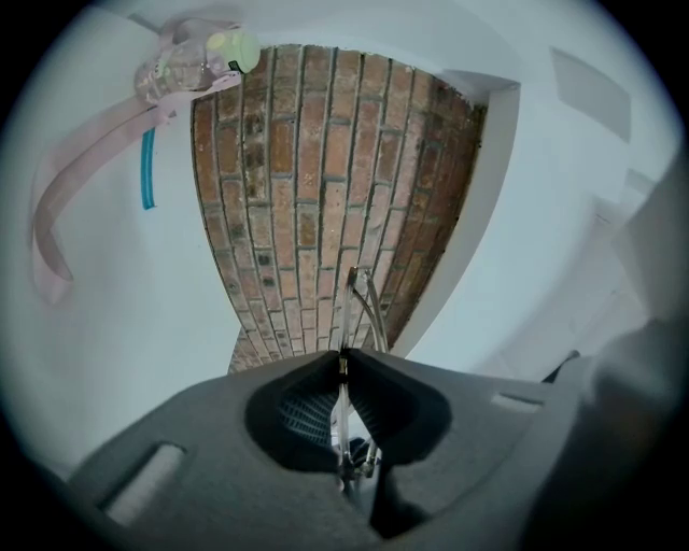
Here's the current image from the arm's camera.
depth at the spot at column 253, row 350:
677 mm
farther from lens, the spot at column 221, row 296 or the spot at column 314, row 142:
the spot at column 221, row 296
the spot at column 228, row 322 distance from lens:
460 mm
